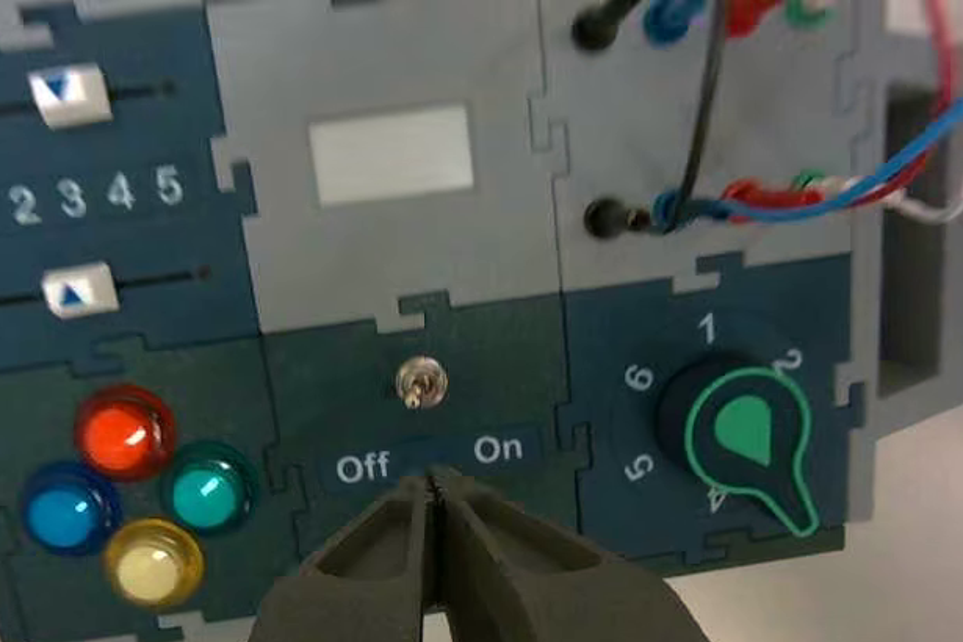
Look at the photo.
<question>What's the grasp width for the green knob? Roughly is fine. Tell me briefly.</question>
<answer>Roughly 0.05m.</answer>
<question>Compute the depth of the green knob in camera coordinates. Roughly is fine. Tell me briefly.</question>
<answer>Looks like 0.22m.</answer>
